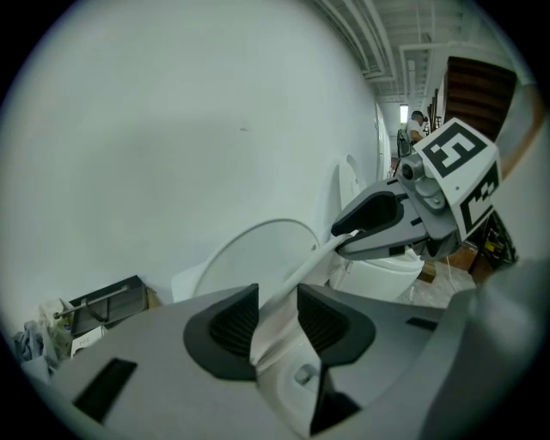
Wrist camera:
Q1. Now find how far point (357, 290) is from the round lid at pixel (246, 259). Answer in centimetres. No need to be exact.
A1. 92

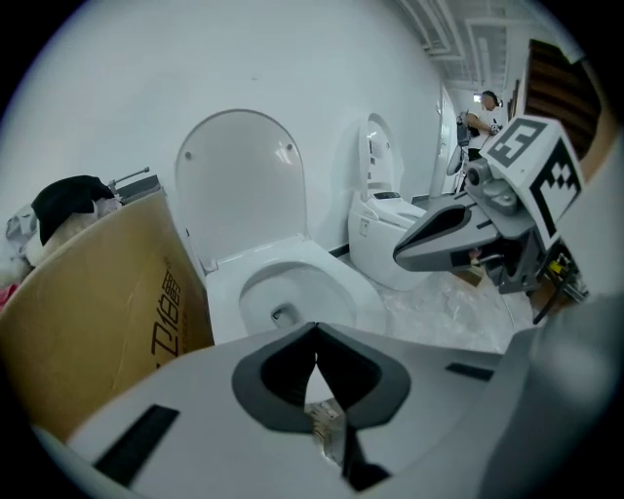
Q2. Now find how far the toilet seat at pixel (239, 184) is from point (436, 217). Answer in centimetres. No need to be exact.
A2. 43

